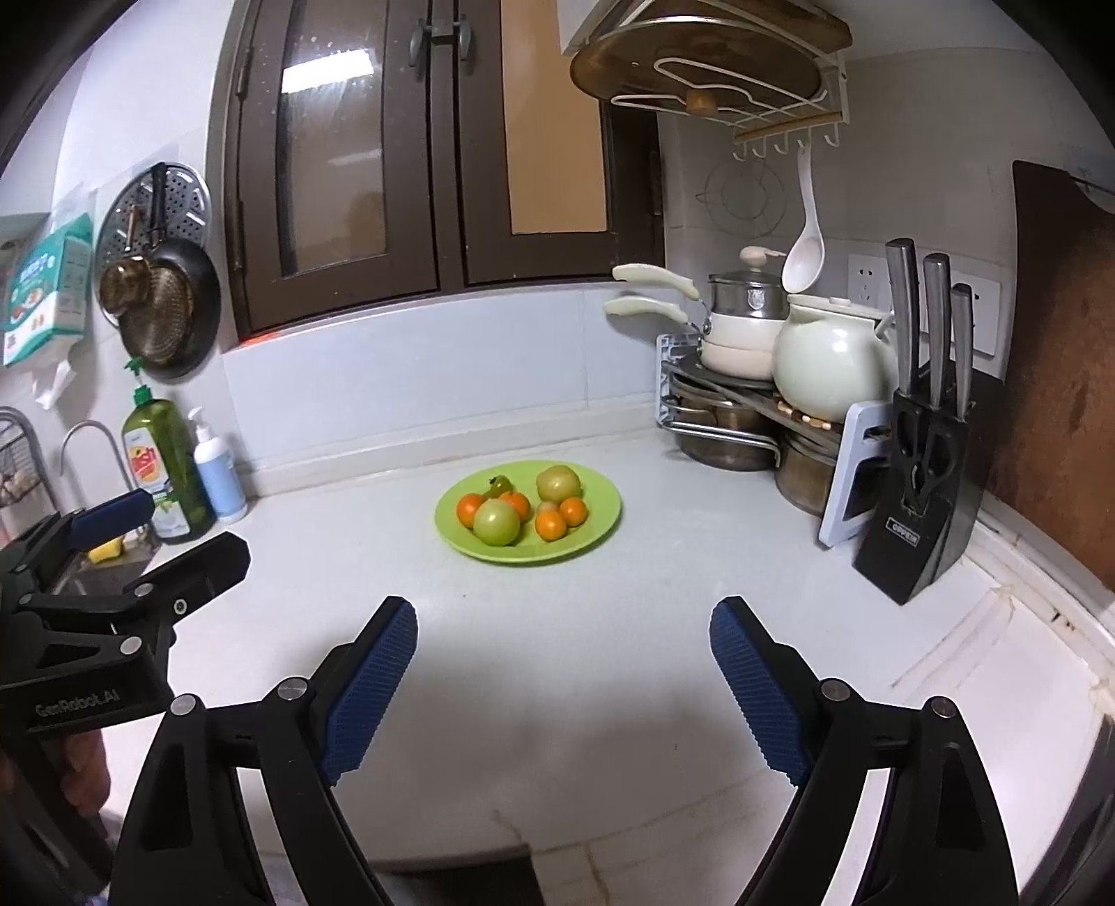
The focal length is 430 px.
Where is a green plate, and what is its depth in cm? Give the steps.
Position in the image: (601, 498)
Edges: (435, 512), (620, 512)
Size in pixels = 620 − 435 = 185 px
Real size ≈ 21.8 cm
Distance from the camera = focal length × real size ÷ size in pixels = 430 × 21.8 ÷ 185 = 50.7 cm
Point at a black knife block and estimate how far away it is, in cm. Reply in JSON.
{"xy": [911, 546], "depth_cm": 30.6}
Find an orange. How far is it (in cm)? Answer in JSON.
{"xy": [551, 527], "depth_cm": 44.6}
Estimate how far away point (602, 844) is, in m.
0.185
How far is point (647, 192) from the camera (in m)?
0.627
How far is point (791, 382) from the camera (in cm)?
41.5
